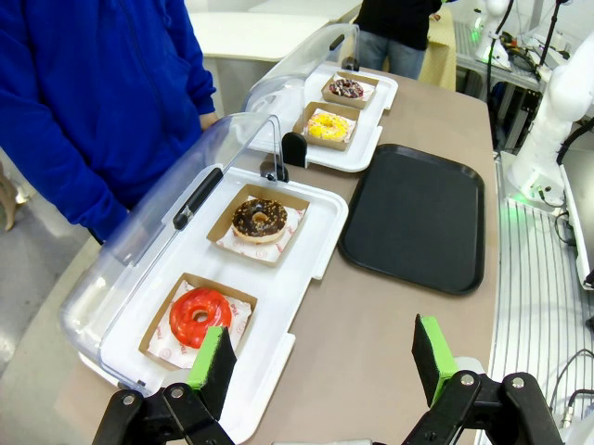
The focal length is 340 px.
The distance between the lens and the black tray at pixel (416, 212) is 62 cm.
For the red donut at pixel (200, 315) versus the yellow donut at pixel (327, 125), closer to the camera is the red donut.
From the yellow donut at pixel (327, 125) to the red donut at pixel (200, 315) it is 50 cm.
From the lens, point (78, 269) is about 161 cm away.
